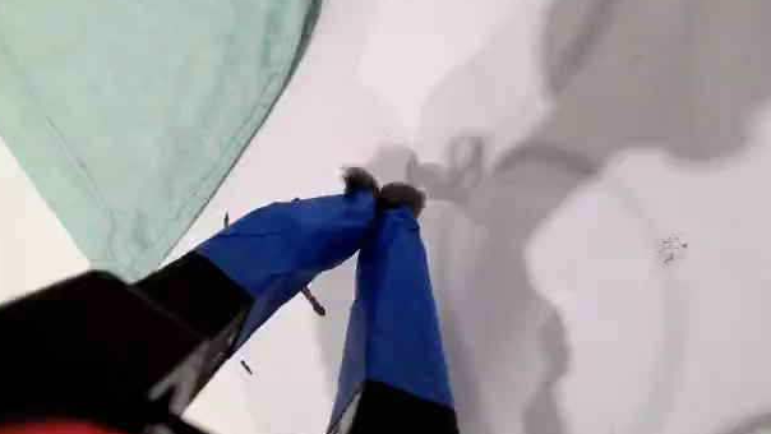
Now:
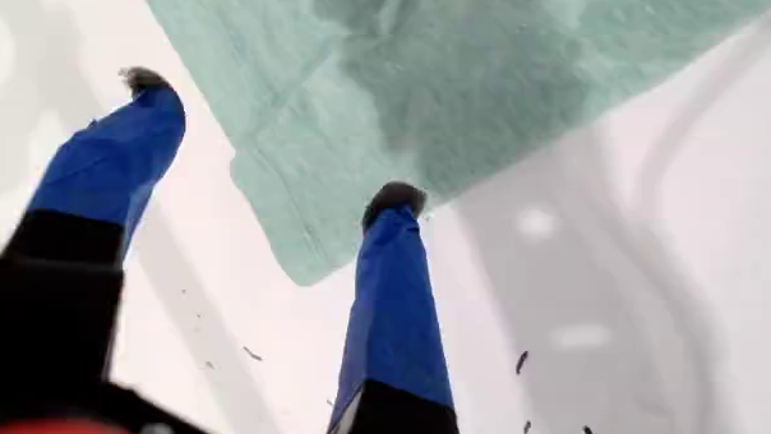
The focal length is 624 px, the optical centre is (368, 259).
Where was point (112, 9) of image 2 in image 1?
out of view
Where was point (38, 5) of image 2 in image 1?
out of view
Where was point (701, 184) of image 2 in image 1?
out of view
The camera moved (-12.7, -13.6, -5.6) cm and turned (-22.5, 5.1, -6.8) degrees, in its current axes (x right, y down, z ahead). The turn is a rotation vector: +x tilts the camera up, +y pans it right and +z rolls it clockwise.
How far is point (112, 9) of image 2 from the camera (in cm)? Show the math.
In image 1: out of view, so can't triangulate
Estimated depth ≈ 30.9 cm
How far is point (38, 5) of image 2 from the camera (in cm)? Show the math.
In image 1: out of view, so can't triangulate
Estimated depth ≈ 33.7 cm
